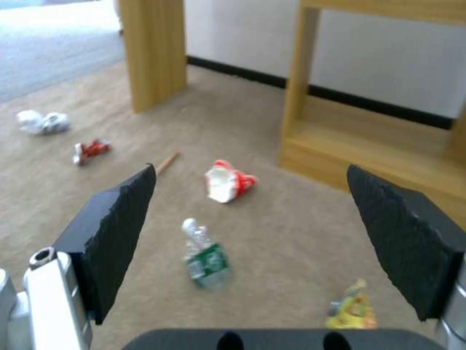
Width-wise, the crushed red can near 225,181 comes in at 11.8 cm.
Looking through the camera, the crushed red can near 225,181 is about 66.6 cm away.
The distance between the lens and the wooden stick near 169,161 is 79.6 cm.
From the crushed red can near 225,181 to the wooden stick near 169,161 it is 24.2 cm.
